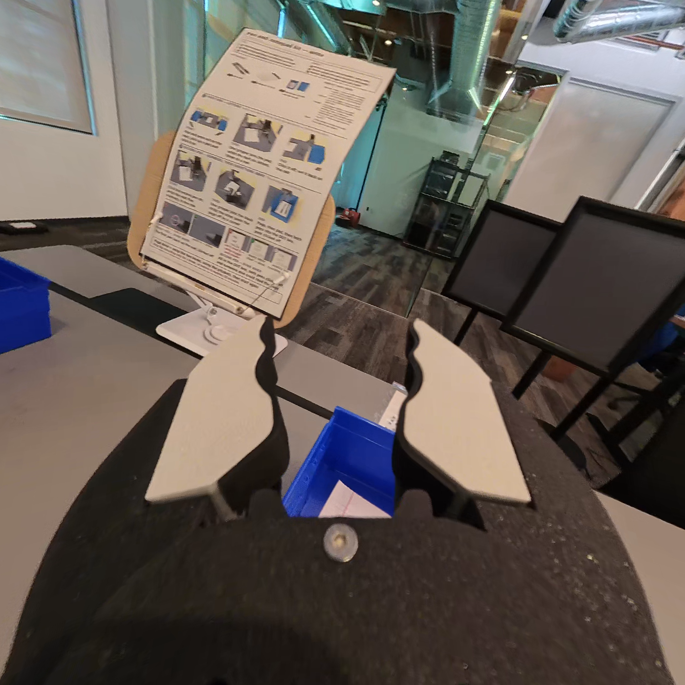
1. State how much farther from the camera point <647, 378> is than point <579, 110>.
1.5 feet
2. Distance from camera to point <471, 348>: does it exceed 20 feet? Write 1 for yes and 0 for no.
0
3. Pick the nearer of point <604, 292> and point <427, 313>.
point <604, 292>
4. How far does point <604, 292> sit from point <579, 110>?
11.7 feet
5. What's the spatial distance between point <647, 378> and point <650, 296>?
13.1 feet
